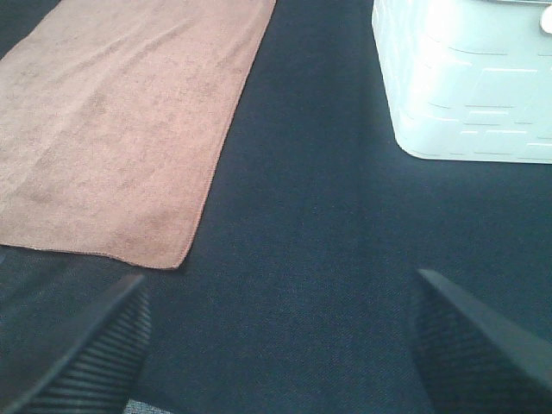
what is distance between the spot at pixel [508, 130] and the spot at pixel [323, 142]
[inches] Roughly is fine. Approximately 7 inches.
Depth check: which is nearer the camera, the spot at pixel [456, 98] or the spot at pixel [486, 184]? The spot at pixel [456, 98].
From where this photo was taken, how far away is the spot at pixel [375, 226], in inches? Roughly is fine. Approximately 17 inches.
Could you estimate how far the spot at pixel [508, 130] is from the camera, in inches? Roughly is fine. Approximately 17 inches.
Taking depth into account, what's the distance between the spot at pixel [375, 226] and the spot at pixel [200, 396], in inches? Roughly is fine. Approximately 9 inches.
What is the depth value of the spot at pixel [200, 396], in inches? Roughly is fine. Approximately 13 inches.
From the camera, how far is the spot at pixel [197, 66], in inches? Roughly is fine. Approximately 23 inches.
